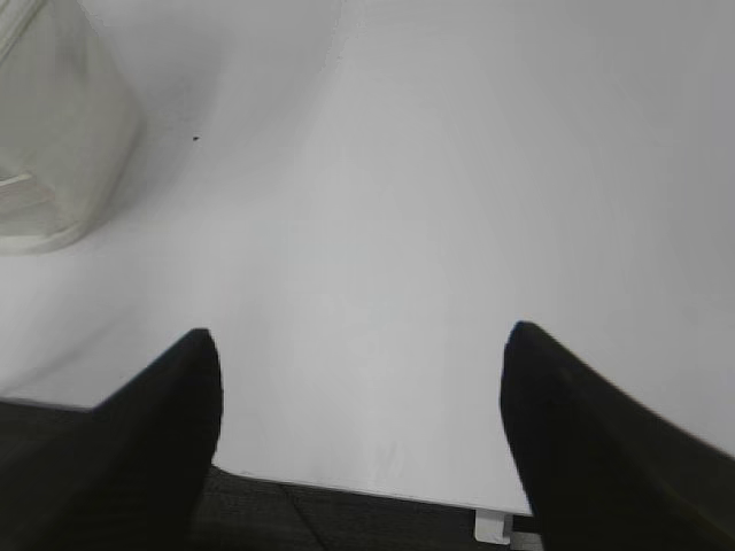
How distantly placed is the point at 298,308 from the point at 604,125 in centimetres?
23.9

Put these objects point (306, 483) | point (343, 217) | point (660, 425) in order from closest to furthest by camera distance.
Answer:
point (660, 425), point (306, 483), point (343, 217)

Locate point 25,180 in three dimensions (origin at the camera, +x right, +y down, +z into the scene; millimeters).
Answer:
(-187, -40, 309)

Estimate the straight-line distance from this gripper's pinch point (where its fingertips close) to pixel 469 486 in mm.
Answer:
199

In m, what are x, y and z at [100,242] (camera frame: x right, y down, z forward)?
(-0.168, -0.007, 0.353)

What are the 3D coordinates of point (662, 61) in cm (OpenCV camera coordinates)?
(20.9, -13.8, 40.6)

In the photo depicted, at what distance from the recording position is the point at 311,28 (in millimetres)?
424

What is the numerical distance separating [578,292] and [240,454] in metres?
0.21

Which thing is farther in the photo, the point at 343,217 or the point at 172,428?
the point at 343,217

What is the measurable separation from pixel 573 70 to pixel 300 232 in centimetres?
22.8

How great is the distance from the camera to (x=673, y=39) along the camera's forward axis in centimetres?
41.5

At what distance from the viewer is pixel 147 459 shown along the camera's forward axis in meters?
0.08

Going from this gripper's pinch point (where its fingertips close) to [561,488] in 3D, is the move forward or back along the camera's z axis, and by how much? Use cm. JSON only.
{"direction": "back", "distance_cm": 2.8}

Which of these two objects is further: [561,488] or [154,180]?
[154,180]

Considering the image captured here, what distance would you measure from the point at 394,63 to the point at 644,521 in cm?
38.3

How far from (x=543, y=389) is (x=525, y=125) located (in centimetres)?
31.6

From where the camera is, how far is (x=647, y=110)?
15.28 inches

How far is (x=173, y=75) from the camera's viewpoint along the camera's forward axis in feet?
1.34

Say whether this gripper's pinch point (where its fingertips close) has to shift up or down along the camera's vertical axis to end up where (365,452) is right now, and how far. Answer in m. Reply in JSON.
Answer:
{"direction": "down", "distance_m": 0.079}

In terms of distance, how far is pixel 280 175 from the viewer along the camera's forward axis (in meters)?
0.37

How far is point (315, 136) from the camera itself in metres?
0.38

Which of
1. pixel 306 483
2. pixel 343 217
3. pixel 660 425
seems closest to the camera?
pixel 660 425

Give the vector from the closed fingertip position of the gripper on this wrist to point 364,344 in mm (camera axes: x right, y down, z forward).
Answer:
(-2, 26, 200)

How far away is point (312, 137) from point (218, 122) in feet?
0.22

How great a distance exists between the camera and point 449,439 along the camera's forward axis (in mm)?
299

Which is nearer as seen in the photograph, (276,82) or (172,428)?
(172,428)

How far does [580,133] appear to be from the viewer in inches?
14.99
